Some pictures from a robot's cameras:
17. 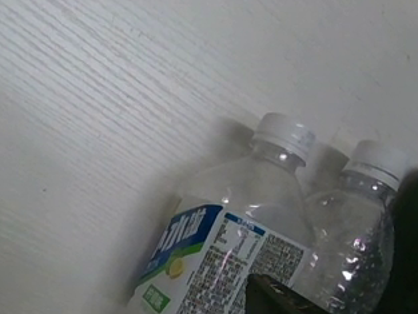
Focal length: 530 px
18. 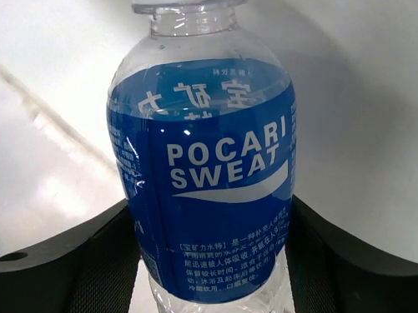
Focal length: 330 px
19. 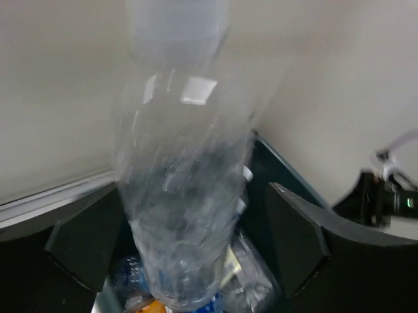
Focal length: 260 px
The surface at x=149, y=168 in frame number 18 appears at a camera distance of 8.3 centimetres.
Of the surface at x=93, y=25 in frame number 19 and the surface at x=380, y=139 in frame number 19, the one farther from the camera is the surface at x=380, y=139 in frame number 19.
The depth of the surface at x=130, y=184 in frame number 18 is 9.1 centimetres.
